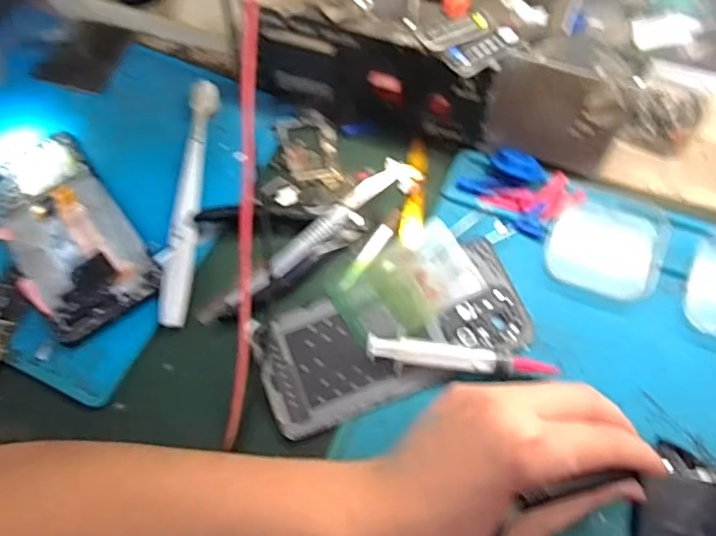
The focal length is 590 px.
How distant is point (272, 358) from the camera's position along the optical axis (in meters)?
0.347

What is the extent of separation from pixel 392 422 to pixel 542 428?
9.7cm

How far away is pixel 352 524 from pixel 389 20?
0.913 ft

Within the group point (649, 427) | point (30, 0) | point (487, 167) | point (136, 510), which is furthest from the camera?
point (30, 0)

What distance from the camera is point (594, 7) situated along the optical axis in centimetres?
46.3

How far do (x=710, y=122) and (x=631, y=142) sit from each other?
2.20 inches

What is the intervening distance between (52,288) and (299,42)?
0.716 ft

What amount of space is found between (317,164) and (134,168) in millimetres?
128

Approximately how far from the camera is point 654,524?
0.298 metres

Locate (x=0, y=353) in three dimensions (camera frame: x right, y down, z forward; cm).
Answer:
(-21.9, 5.2, 36.1)

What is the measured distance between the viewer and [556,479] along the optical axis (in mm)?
247

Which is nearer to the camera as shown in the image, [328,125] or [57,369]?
[57,369]

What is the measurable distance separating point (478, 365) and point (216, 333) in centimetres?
15.9

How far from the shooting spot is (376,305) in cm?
35.4

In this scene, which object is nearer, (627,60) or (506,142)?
(627,60)

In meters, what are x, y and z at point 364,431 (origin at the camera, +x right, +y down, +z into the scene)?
(0.004, 0.092, 0.330)

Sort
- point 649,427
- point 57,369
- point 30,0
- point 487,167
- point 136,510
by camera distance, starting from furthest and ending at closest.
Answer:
point 30,0, point 487,167, point 57,369, point 649,427, point 136,510

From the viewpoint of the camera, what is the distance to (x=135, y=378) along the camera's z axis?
357 mm

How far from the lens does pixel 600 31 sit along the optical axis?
18.00 inches

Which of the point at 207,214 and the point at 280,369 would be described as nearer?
the point at 280,369

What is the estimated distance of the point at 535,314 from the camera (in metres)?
0.354

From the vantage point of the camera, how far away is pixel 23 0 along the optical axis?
48.8 cm

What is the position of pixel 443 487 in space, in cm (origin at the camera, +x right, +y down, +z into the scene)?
(3.7, 9.7, 25.9)
